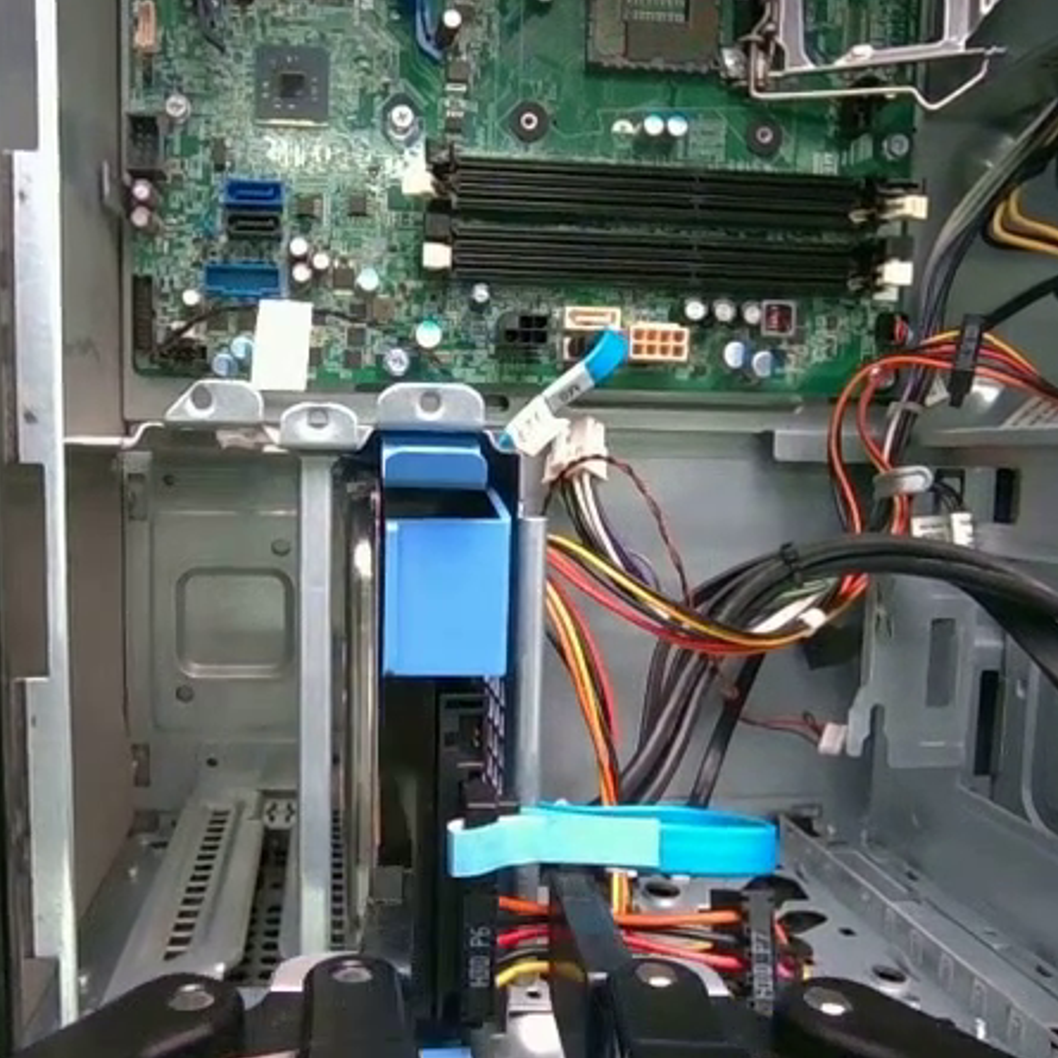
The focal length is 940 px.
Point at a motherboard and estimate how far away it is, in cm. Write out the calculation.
Pixel: (495, 165)
Endpoints: (124, 171), (903, 182)
Size in pixels = √((903 - 124)² + (182 - 171)²) = 779 px
True size ≈ 23.8 cm
Distance from the camera = focal length × true size / size in pixels = 940 × 23.8 / 779 = 28.7 cm
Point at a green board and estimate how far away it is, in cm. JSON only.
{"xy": [521, 46], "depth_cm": 28.5}
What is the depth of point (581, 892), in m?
0.143
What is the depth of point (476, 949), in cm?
15.5
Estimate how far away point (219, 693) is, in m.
0.309
